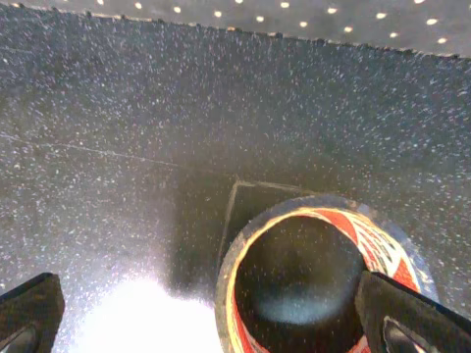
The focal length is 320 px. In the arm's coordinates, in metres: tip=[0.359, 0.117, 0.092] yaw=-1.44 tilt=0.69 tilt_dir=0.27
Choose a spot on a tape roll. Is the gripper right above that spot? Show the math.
Tape roll: at (381, 247)
Spot straight below the gripper: (221, 268)
Gap right in the picture: about 0.070 m
Gap up in the picture: about 0.010 m
Picture right, in the arm's axes = (cos(yaw), sin(yaw)) = (cos(-1.44), sin(-1.44)) = (0.130, -0.991)
Picture up, in the arm's axes = (-sin(yaw), cos(yaw)) = (0.991, 0.130)
Move = gap right * picture right + gap up * picture up = 0.070 * (0.130, -0.991) + 0.010 * (0.991, 0.130) = (0.019, -0.068) m
Goal = tip + move = (0.359, 0.117) + (0.019, -0.068) = (0.378, 0.049) m
Length of the move = sqrt(0.019^2 + (-0.068)^2) = 0.071 m
Lined up (within 0.02 m)? 0.071 >= 0.02, so no
